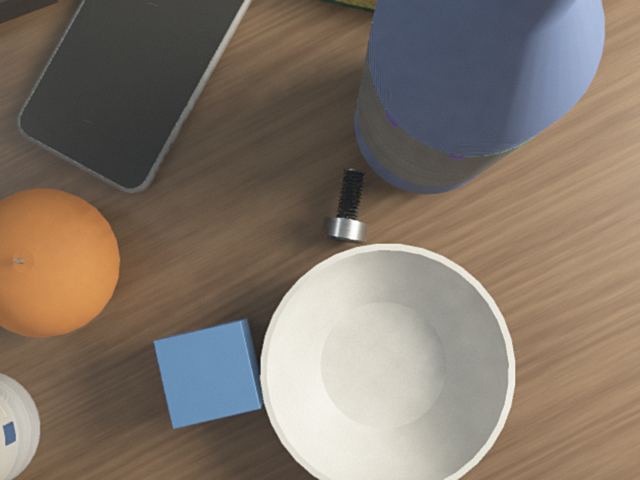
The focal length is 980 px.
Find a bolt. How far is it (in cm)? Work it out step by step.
Location: (347, 211)
Edges: (342, 241), (354, 169)
Size in pixels = sqrt((354 - 342)^2 + (241 - 169)^2) = 73 px
Actual size ≈ 3.7 cm
Depth = focal length * actual size / size in pixels = 980 * 3.7 / 73 = 49.7 cm
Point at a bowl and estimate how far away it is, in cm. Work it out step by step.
Location: (387, 367)
Edges: (261, 362), (514, 362)
Size in pixels = 514 - 261 = 253 px
Actual size ≈ 12.0 cm
Depth = focal length * actual size / size in pixels = 980 * 12.0 / 253 = 46.5 cm
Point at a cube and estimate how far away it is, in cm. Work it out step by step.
Location: (209, 373)
Edges: (163, 384), (256, 362)
Size in pixels = sqrt((256 - 163)^2 + (384 - 362)^2) = 96 px
Actual size ≈ 4.5 cm
Depth = focal length * actual size / size in pixels = 980 * 4.5 / 96 = 45.9 cm
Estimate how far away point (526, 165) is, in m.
0.506
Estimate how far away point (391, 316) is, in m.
0.499
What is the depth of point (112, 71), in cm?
50.1
